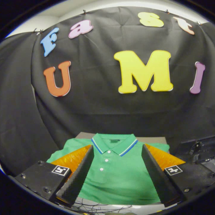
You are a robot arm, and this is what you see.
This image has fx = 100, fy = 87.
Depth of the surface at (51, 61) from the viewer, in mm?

600 mm

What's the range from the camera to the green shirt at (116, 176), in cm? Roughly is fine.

17 cm

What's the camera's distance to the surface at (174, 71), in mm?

444 mm

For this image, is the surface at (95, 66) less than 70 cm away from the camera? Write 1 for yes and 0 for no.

1

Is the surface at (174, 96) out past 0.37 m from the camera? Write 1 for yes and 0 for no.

1

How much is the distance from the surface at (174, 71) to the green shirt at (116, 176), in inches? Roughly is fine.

25 in

